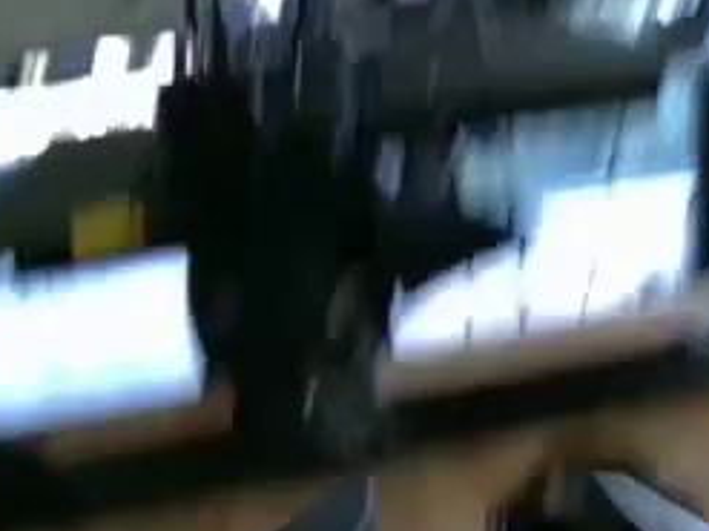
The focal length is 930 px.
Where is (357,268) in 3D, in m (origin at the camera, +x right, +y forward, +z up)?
(0.002, 0.483, -0.002)

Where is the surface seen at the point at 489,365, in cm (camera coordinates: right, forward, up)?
(10.6, 72.5, -7.9)

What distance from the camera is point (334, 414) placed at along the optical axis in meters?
0.66

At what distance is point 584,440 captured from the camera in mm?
634

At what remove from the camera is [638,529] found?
0.08 meters

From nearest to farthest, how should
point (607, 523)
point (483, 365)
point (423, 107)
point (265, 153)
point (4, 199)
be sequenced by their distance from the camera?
point (607, 523), point (265, 153), point (483, 365), point (423, 107), point (4, 199)

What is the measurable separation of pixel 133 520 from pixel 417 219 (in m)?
0.31

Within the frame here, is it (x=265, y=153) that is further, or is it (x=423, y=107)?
(x=423, y=107)

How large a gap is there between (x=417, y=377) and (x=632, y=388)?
0.539 ft

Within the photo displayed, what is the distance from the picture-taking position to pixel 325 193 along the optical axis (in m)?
0.49

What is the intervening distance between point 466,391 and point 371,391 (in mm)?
71

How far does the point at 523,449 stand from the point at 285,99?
0.29 meters

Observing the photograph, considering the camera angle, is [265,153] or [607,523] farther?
[265,153]

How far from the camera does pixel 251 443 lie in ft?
2.15

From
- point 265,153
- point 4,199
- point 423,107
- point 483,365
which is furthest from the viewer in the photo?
point 4,199

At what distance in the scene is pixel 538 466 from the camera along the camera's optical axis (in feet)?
2.01

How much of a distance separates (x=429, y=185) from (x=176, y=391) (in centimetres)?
37.2

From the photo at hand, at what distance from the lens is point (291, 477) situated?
0.64 m

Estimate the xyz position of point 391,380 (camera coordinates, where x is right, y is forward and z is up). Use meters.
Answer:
(0.030, 0.724, -0.090)

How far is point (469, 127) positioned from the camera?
0.89m

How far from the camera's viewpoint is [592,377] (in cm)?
68.6

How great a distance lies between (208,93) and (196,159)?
0.117 feet

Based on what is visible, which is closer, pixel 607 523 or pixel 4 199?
pixel 607 523
